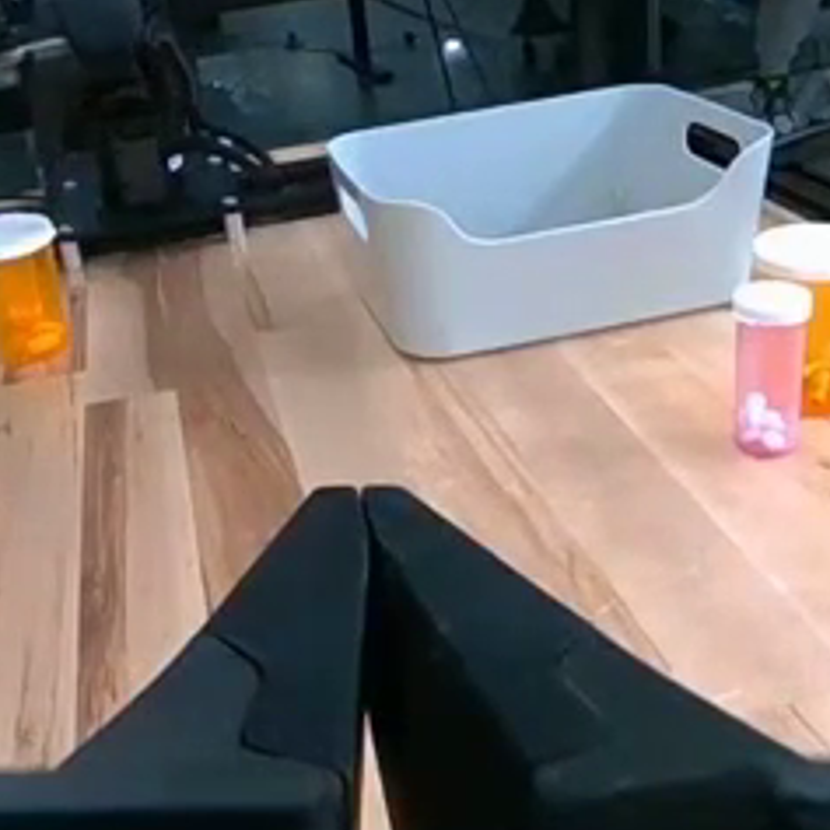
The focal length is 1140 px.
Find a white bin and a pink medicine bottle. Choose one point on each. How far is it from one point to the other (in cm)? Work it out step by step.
White bin: pixel (572, 243), depth ≈ 51.0 cm
Pink medicine bottle: pixel (768, 302), depth ≈ 40.8 cm
Gap across the image ≈ 5.3 cm
Depth gap = 51.0 - 40.8 = 10.2 cm
Distance = √(gap across the image² + depth gap²) = √(5.3² + 10.2²) = 11.5 cm
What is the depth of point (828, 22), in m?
3.199
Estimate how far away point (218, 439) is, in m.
0.496
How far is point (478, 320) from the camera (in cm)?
52.6
